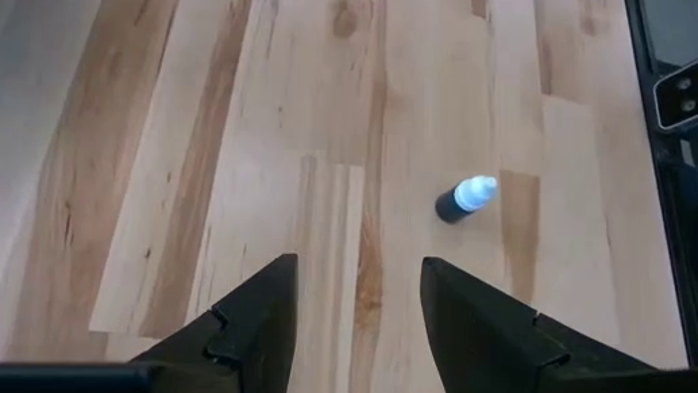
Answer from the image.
Say the depth of the point at <469, 276>. (in centimetres) -> Depth: 9.5 cm.
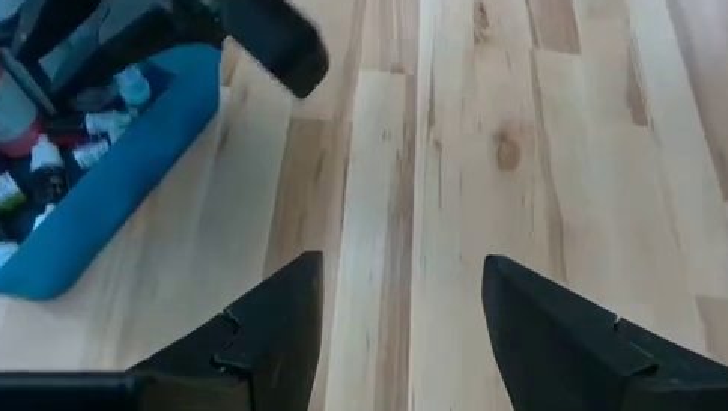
Say the depth of the point at <495, 124>. (in centimetres) -> Depth: 35.9 cm.
